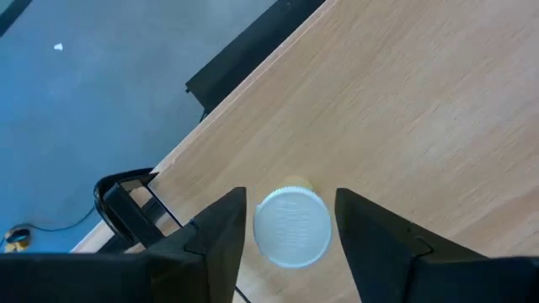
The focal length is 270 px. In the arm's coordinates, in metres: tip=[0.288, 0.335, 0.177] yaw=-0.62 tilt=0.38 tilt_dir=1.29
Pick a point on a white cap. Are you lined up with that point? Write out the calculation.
White cap: at (292, 219)
Spot straight below the gripper: (296, 201)
Gap right in the picture ≈ 0.000 m
Gap up in the picture ≈ -0.003 m
Picture right, in the arm's axes = (cos(yaw), sin(yaw)) = (cos(-0.62), sin(-0.62)) = (0.814, -0.581)
Picture up, in the arm's axes = (-sin(yaw), cos(yaw)) = (0.581, 0.814)
Move = gap right × picture right + gap up × picture up = 0.000 × (0.814, -0.581) + (-0.003) × (0.581, 0.814) = (-0.002, -0.002) m
New position = tip + move = (0.288, 0.335) + (-0.002, -0.002) = (0.286, 0.333) m
Length of the move = √((-0.002)² + (-0.002)²) = 0.003 m
Lined up (within 0.02 m)? 0.003 < 0.02, so yes
